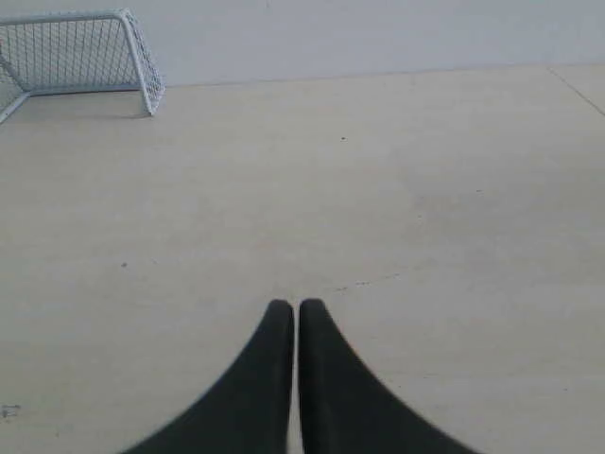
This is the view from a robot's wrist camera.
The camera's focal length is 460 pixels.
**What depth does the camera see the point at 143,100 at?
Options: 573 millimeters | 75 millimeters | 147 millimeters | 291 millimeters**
573 millimeters

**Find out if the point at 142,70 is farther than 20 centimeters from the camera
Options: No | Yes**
Yes

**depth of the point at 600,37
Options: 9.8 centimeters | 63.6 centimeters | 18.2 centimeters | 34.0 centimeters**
63.6 centimeters

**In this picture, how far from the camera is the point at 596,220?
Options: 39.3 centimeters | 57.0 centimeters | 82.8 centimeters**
39.3 centimeters

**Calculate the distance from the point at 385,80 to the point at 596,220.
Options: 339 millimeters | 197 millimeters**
339 millimeters

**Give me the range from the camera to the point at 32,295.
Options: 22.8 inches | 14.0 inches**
14.0 inches

